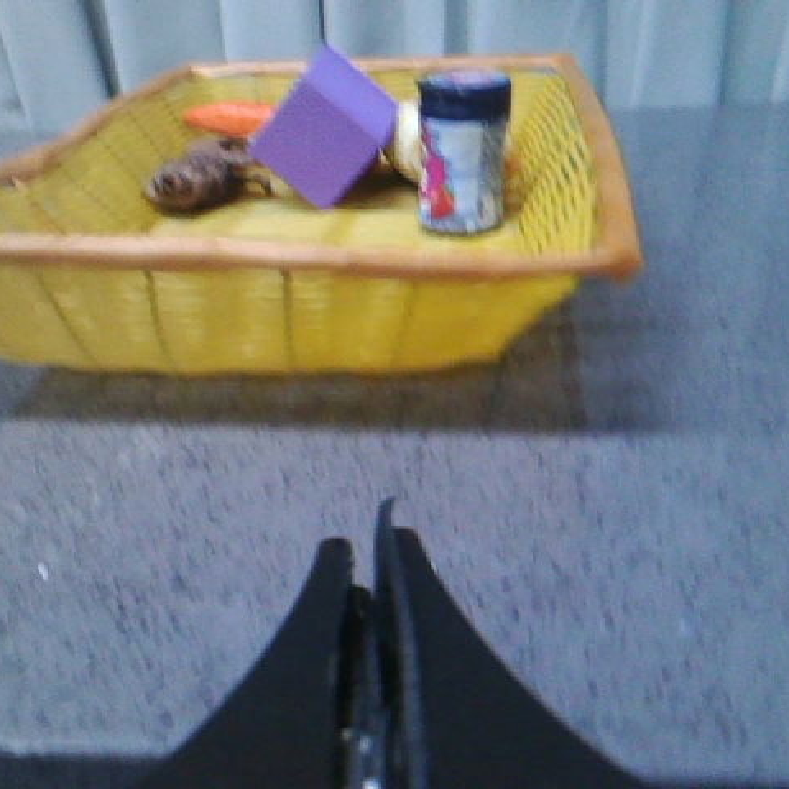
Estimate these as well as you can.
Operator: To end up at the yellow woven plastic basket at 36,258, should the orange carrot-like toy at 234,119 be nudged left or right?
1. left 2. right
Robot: 1.
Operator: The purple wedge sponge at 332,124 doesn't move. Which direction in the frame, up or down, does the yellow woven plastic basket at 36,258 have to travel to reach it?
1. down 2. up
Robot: 2.
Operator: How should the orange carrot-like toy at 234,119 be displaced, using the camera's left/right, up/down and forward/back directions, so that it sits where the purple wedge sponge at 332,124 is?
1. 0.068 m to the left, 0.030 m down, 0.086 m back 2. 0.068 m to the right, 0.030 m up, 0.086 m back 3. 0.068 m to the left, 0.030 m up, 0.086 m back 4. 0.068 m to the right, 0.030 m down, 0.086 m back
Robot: 4.
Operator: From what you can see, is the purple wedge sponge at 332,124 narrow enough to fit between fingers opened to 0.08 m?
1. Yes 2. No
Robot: 1.
